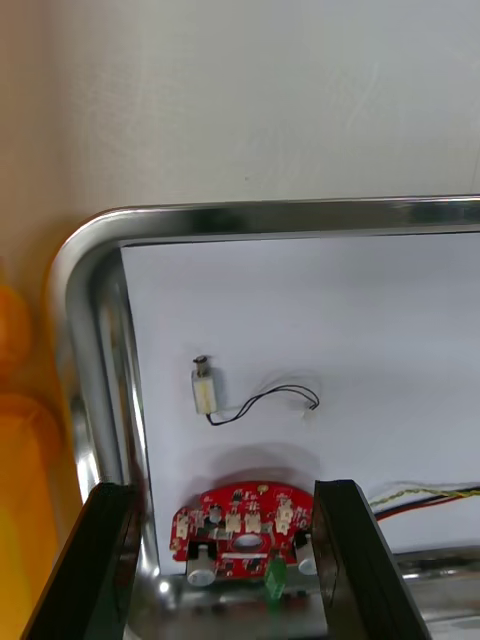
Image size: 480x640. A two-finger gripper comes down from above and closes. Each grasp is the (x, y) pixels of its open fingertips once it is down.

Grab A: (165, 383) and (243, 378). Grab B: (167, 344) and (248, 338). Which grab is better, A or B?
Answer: A

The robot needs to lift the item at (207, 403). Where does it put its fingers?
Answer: [[170, 387], [234, 377]]

